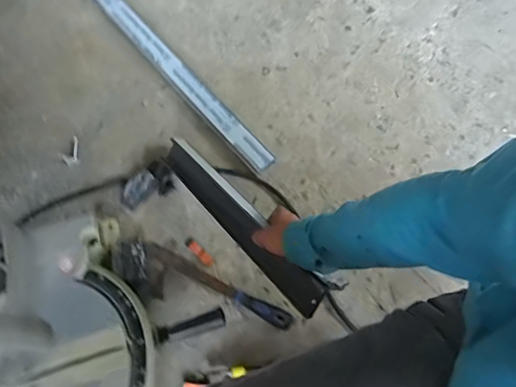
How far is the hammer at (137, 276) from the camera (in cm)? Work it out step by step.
Opposite edges: (111, 268), (293, 317)
Physical size across the view ≈ 32.9 cm
Size in the image = √((293 − 111)² + (317 − 268)²) = 188 px
Focal length ≈ 440 px
Distance = focal length × physical size / size in the image = 440 × 32.9 / 188 = 77.0 cm
